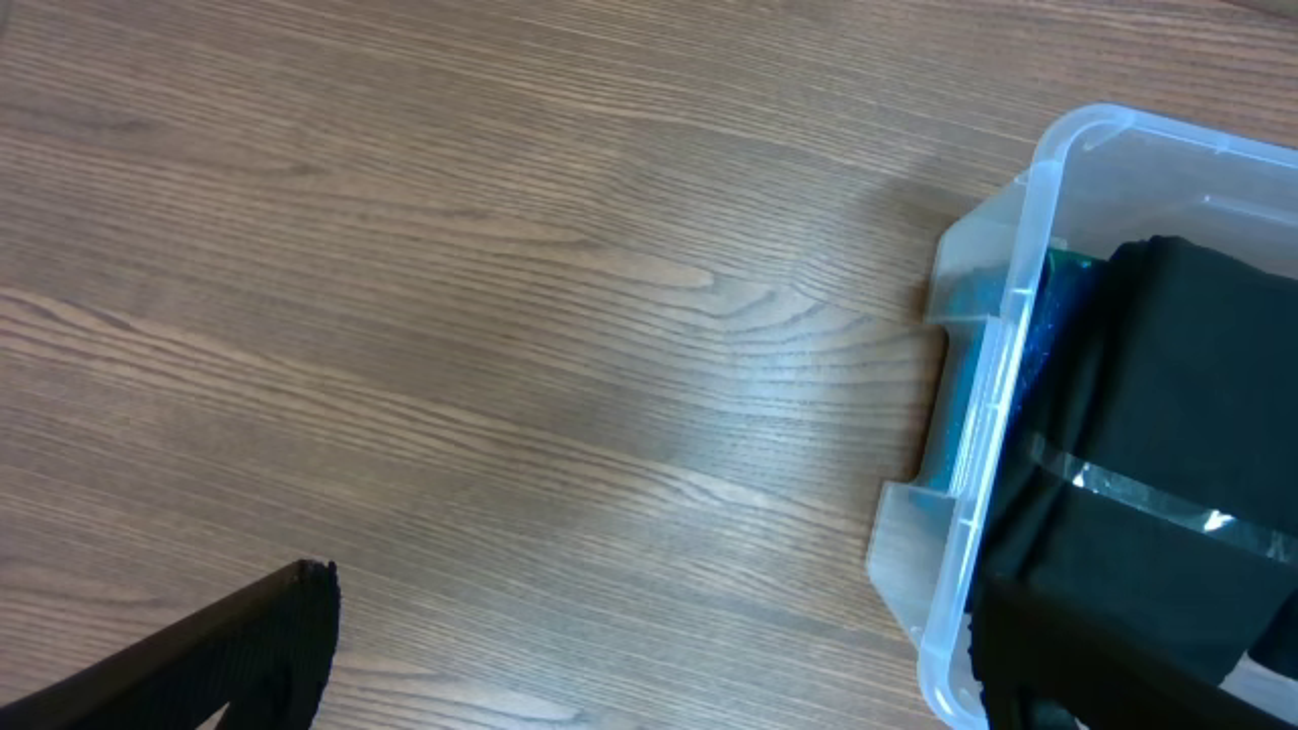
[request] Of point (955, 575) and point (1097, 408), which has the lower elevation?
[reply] Point (1097, 408).
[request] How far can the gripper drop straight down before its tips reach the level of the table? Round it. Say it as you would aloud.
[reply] Thirty-two centimetres.
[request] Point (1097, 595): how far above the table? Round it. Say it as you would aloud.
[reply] Eight centimetres.
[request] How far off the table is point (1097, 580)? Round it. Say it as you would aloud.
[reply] Eight centimetres.
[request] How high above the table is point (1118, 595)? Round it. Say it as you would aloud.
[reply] Eight centimetres.
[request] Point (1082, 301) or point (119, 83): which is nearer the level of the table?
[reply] Point (119, 83).
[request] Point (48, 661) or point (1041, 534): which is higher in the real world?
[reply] Point (1041, 534).
